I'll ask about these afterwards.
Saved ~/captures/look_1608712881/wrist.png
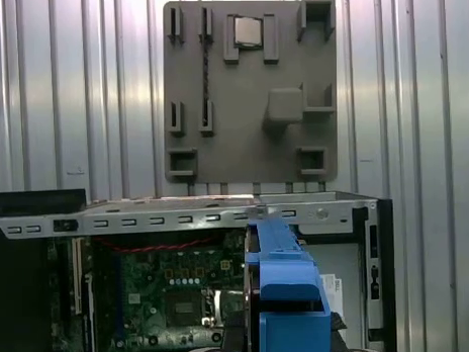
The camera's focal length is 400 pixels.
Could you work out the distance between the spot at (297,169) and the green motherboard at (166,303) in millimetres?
222
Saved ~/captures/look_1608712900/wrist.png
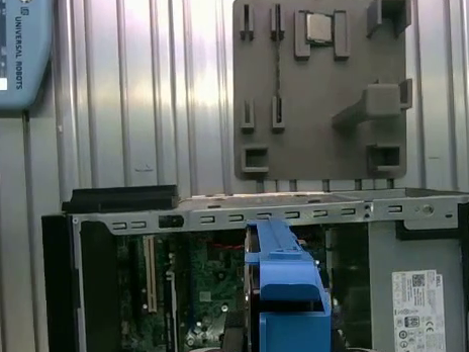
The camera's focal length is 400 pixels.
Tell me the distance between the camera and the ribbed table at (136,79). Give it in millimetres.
490
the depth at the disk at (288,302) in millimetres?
122
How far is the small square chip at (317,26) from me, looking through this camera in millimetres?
465
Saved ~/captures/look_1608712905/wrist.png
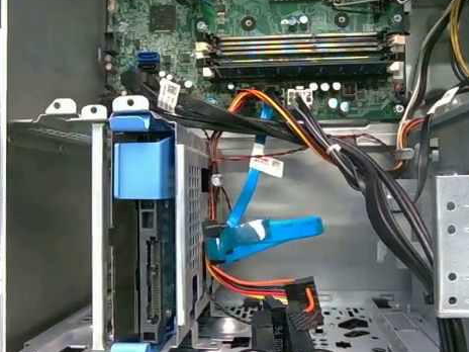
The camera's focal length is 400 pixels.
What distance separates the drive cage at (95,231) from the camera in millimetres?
193
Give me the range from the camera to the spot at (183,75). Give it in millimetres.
331
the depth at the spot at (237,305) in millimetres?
326
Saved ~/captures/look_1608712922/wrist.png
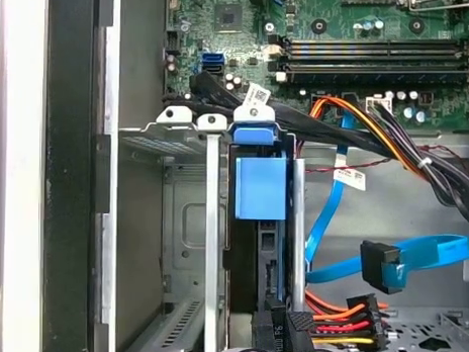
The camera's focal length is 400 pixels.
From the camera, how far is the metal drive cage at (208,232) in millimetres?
174
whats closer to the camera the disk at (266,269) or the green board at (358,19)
disk
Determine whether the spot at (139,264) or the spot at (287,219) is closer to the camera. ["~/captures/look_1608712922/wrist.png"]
spot at (287,219)
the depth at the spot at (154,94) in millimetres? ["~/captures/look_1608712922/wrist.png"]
285
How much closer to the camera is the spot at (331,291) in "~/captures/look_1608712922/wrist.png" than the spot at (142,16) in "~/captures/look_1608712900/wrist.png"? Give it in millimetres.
171
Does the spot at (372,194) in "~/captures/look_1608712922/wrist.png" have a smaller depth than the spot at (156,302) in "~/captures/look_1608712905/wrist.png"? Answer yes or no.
No
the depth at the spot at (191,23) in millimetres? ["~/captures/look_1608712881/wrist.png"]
483
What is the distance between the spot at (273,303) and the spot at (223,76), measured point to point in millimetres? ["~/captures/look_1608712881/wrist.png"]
398
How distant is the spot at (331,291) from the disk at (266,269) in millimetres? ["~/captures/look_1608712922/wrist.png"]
166
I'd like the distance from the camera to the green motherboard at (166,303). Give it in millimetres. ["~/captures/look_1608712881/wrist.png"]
475
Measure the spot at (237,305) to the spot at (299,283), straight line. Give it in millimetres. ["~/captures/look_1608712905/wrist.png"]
153
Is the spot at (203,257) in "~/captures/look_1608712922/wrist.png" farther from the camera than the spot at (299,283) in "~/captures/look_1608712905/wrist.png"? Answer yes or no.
Yes
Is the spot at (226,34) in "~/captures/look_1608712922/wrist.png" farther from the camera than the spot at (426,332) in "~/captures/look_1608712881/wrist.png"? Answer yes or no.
No
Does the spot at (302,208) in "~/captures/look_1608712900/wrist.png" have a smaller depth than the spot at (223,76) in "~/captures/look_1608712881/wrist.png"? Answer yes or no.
Yes
